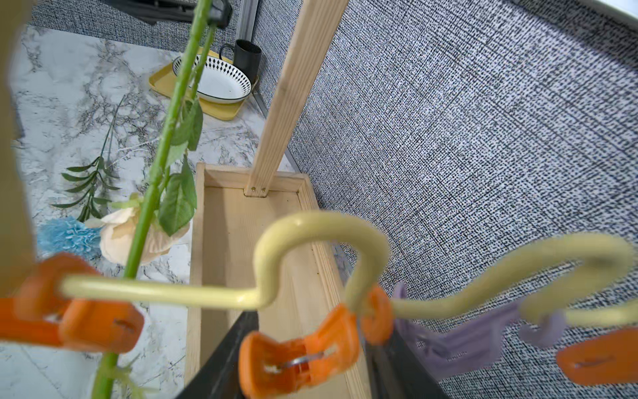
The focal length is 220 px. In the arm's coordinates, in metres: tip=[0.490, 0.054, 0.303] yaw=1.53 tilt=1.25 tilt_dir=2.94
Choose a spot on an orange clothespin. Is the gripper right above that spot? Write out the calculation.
Orange clothespin: at (264, 367)
Where the gripper would land: (313, 321)
Offset right in the image ~ -0.022 m
Offset up in the image ~ -0.018 m
Image right, in the arm's axes = (cos(yaw), sin(yaw)) = (cos(1.53), sin(1.53)) = (0.041, 0.999)
Image up, in the arm's axes = (-sin(yaw), cos(yaw)) = (-0.999, 0.041)
Move = offset right * image right + offset up * image up = -0.022 * (0.041, 0.999) + (-0.018) * (-0.999, 0.041) = (0.017, -0.023) m
Goal = tip + move = (0.490, 0.054) + (0.017, -0.023) = (0.507, 0.031) m
Distance to move = sqrt(0.017**2 + (-0.023)**2) = 0.029 m
Lined up (within 0.02 m)? 0.029 >= 0.02, so no
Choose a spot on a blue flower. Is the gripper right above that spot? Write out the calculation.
Blue flower: at (65, 234)
Where the gripper would land: (313, 321)
Offset right in the image ~ -0.224 m
Offset up in the image ~ 0.126 m
Image right, in the arm's axes = (cos(yaw), sin(yaw)) = (cos(1.53), sin(1.53)) = (0.041, 0.999)
Image up, in the arm's axes = (-sin(yaw), cos(yaw)) = (-0.999, 0.041)
Move = offset right * image right + offset up * image up = -0.224 * (0.041, 0.999) + 0.126 * (-0.999, 0.041) = (-0.135, -0.219) m
Goal = tip + move = (0.490, 0.054) + (-0.135, -0.219) = (0.355, -0.165) m
Distance to move = sqrt((-0.135)**2 + (-0.219)**2) = 0.257 m
Lined up (within 0.02 m)? 0.257 >= 0.02, so no
